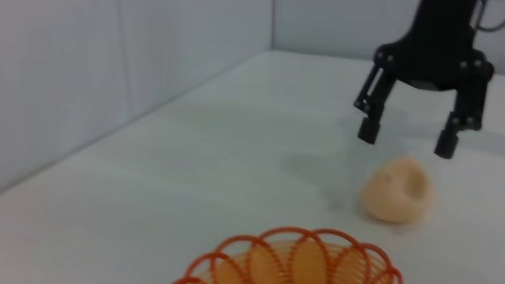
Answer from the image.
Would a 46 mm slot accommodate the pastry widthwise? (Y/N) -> N.
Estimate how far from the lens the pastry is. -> 473 mm.
